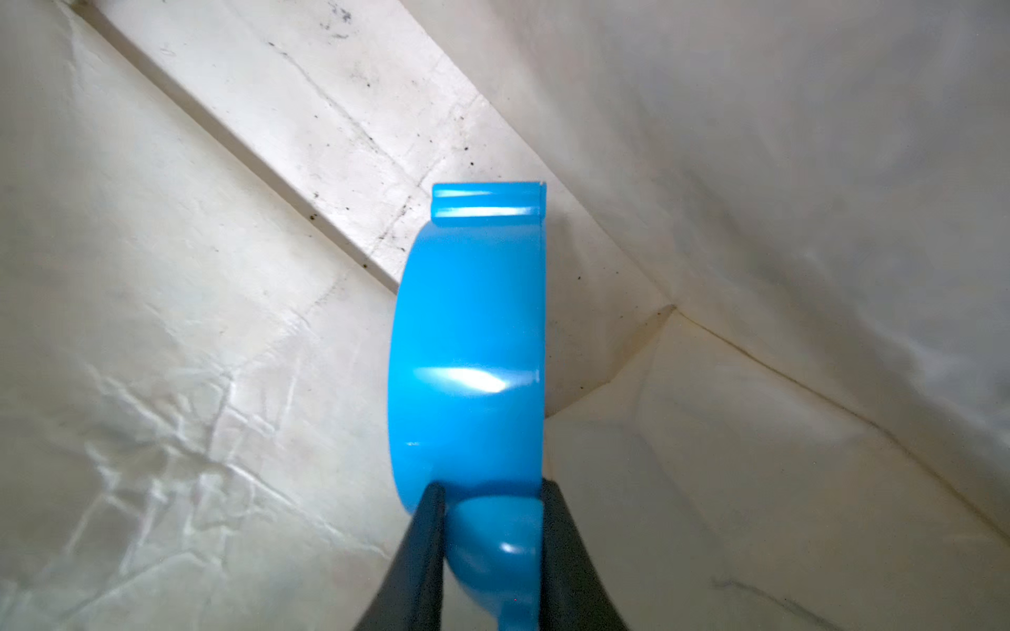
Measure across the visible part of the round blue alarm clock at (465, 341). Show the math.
Real size: about 9.5 cm
Edge pixels: (464, 586), (467, 182)
Apparent size = sqrt((467 - 464)^2 + (586 - 182)^2) = 404 px
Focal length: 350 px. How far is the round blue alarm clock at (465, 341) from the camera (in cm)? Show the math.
Distance from the camera = focal length * real size / apparent size = 350 * 9.5 / 404 = 8.2 cm
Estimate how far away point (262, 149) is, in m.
0.12
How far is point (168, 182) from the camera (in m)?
0.11
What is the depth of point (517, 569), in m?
0.07
